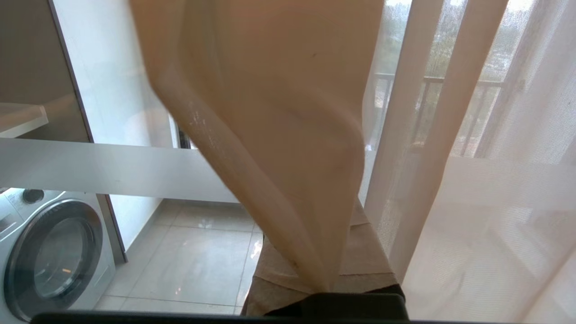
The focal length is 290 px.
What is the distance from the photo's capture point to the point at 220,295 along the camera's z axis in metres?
1.570

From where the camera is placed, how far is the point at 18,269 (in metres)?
1.016

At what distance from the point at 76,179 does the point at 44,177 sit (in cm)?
4.0

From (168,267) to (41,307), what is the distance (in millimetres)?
637

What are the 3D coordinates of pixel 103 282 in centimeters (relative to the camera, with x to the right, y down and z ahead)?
(-97.4, 60.2, 151.3)

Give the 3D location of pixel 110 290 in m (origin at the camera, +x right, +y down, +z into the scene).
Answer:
(-0.963, 0.658, 1.556)

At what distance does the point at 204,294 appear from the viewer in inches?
61.84

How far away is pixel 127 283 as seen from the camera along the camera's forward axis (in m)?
1.592

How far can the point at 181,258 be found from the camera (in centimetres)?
175.0

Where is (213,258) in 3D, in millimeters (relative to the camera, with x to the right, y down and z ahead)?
(-457, 553, 1766)

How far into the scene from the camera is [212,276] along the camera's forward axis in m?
1.660

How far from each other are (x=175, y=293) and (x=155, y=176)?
1454 mm

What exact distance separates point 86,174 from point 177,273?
1495mm

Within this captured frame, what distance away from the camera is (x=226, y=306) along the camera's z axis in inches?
59.53

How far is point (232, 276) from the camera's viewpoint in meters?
1.670

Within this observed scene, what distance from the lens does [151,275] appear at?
64.80 inches

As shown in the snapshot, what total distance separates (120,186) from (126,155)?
0.152ft
